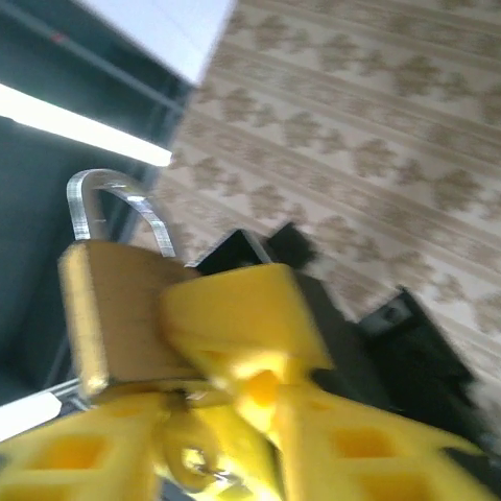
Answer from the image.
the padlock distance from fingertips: 38 millimeters
